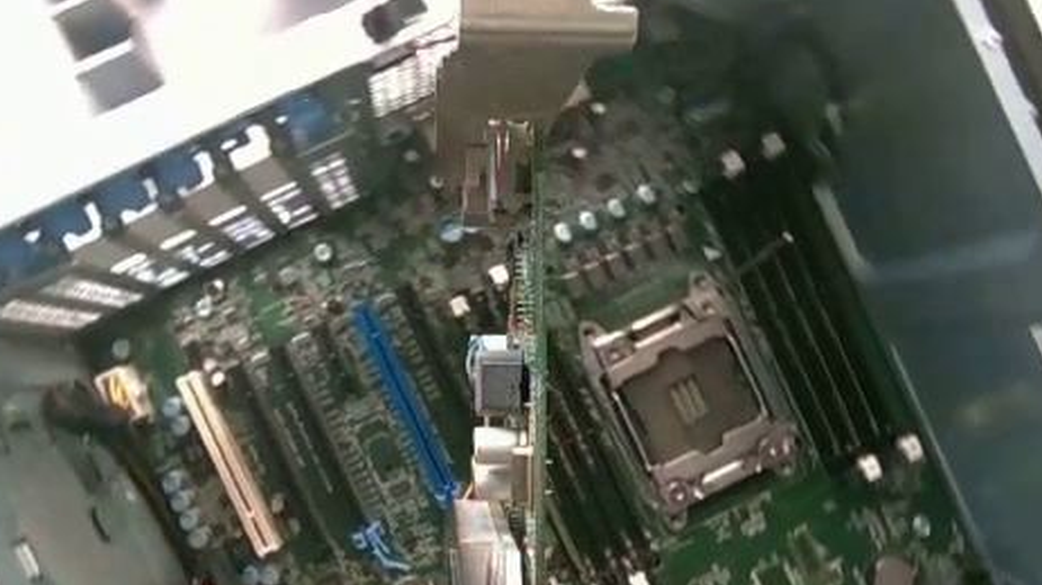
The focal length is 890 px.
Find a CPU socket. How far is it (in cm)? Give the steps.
Pixel: (680, 390)
Edges: (648, 316), (733, 485)
Size in pixels = √((733 − 648)² + (485 − 316)²) = 189 px
True size ≈ 8.5 cm
Distance = focal length × true size / size in pixels = 890 × 8.5 / 189 = 40.0 cm
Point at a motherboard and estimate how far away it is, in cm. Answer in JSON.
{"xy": [755, 529], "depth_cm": 40.2}
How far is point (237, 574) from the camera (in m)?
0.39
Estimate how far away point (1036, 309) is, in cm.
29.2
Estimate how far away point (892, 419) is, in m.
0.40
